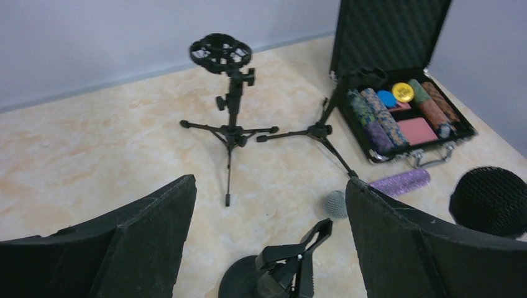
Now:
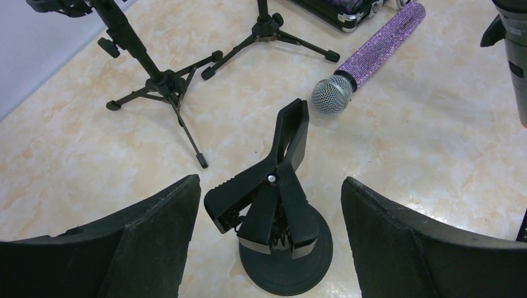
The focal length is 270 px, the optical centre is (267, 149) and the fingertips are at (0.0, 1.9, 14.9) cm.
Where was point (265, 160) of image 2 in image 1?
[300, 244]
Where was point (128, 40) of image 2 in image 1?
[234, 104]
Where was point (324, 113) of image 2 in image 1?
[328, 214]
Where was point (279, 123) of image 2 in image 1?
[315, 228]
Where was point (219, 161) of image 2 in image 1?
[238, 206]
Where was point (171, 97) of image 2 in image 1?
[231, 144]
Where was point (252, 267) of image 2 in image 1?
[225, 297]
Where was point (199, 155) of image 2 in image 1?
[228, 195]
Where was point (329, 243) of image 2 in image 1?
out of view
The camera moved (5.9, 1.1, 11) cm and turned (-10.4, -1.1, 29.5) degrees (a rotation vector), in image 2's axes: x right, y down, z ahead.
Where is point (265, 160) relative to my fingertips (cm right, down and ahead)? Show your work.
In image 1: (300, 244)
Lens distortion: small
Corrected for the turn = (300, 244) rotated by (10.4, 1.1, -29.5) degrees = (333, 166)
Disparity in x = 333 - 265 = 68 px
Pixels from centre = 333 - 267 = 66 px
Depth = (focal length * move right - pixels from centre * move ahead) / disparity = (270 * 5.9 - 66 * 11) / 68 = (1593 - 726) / 68 = 867 / 68 = 12.8 cm
Right of the camera = (x - centre x) * depth / focal length = (265 - 267) * 12.8 / 270 = -0.1 cm
Down from the camera = (y - centre y) * depth / focal length = (160 - 149) * 12.8 / 270 = 0.5 cm
Offset = (right, down, depth) - fingertips = (-0.1, 0.5, 12.8) - (0.0, 1.9, 14.9) = (-0.1, -1.4, -2.1) cm
Would the fingertips close on that exact spot? no
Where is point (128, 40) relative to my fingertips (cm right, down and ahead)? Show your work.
In image 1: (234, 104)
Lens distortion: small
Corrected for the turn = (234, 104) rotated by (10.4, 1.1, -29.5) degrees = (207, 76)
Disparity in x = 207 - 128 = 79 px
Pixels from centre = 207 - 267 = -60 px
Depth = (focal length * move right - pixels from centre * move ahead) / disparity = (270 * 5.9 - (-60) * 11) / 79 = (1593 - (-660)) / 79 = 2253 / 79 = 28.5 cm
Right of the camera: about -14.9 cm
Down from the camera: about -11.6 cm
Offset = (right, down, depth) - fingertips = (-14.9, -11.6, 28.5) - (0.0, 1.9, 14.9) = (-14.9, -13.5, 13.6) cm
Would the fingertips close on that exact spot? no
